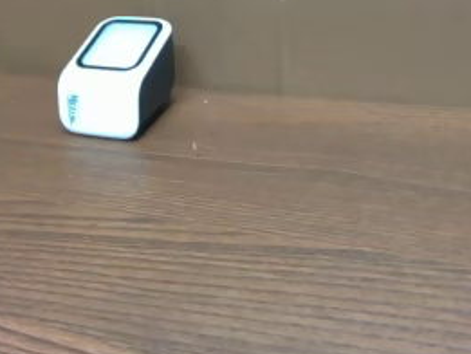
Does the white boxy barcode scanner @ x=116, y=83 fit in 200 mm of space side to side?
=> yes
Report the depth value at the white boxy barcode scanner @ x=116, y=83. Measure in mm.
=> approx. 558 mm
